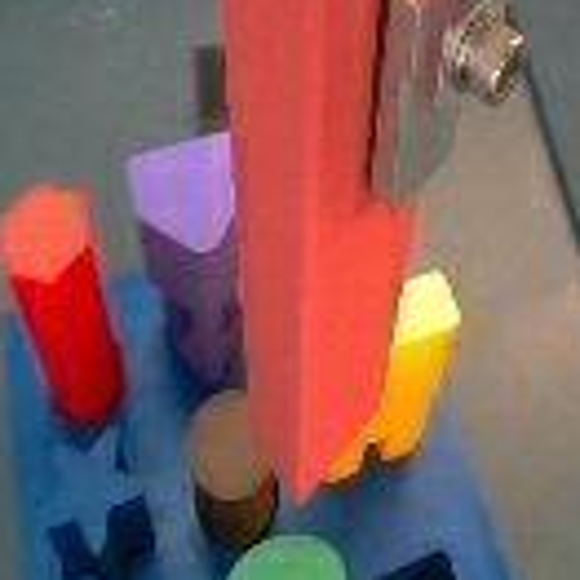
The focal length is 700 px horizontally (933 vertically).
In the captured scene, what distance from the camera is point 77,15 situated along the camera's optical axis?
0.580m

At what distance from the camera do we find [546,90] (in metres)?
0.550

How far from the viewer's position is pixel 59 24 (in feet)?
1.883

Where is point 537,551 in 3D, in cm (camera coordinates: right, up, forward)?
(14.4, -11.4, 40.4)

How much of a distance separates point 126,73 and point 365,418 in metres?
0.399

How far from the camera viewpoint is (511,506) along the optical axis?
415 millimetres

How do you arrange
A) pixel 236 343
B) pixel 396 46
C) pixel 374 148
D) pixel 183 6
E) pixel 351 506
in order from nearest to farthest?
pixel 396 46 → pixel 374 148 → pixel 351 506 → pixel 236 343 → pixel 183 6

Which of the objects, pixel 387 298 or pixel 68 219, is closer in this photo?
pixel 387 298

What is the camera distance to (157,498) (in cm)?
35.9

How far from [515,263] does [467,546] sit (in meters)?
0.190

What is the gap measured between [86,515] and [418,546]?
16.3 centimetres

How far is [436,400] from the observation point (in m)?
0.389

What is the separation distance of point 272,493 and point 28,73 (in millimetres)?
355

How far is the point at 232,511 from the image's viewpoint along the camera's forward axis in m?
0.316

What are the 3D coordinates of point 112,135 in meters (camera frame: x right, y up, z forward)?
(-0.134, 0.089, 0.526)

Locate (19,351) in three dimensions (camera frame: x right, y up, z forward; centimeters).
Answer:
(-15.1, -2.6, 39.1)

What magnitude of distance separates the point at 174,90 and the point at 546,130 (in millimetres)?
298

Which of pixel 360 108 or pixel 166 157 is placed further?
pixel 166 157

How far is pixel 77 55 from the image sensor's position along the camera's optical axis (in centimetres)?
56.0

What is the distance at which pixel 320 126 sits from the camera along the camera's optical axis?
12.5 cm

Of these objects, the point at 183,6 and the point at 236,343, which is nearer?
the point at 236,343

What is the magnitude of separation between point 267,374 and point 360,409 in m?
0.038

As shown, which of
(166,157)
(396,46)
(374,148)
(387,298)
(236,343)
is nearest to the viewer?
(396,46)
